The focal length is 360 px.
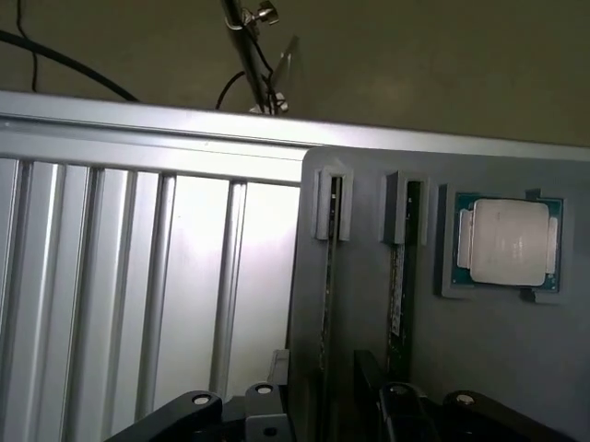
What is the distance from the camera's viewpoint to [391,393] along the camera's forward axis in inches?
3.87

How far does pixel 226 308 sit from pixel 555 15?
1353mm

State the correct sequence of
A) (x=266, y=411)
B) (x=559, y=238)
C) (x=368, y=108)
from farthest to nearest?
(x=368, y=108)
(x=559, y=238)
(x=266, y=411)

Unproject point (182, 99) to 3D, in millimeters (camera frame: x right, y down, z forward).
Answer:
(-323, -361, 1039)

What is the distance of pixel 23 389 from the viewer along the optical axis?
195 millimetres

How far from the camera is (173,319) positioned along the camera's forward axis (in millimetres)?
197

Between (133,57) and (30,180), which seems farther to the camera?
(133,57)

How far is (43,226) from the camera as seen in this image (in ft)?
0.65

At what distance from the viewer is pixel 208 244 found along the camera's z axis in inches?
7.83

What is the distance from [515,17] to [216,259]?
4.170 feet

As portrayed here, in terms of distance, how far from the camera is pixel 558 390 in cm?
19.0

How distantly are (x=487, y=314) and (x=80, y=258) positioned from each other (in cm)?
22.1

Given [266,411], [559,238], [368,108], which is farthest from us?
[368,108]

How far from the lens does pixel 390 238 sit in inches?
7.06

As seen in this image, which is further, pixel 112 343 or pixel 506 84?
pixel 506 84

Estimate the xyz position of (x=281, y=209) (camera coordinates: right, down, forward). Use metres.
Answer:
(-0.007, -0.009, 0.200)

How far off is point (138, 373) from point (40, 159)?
129 mm

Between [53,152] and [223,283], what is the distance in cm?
11.8

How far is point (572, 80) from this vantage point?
1.05 m

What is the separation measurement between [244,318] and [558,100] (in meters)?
1.24

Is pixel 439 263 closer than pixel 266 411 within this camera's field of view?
No

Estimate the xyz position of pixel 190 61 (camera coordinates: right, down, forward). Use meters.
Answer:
(-0.301, -0.475, 1.044)

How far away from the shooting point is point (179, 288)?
7.79 inches
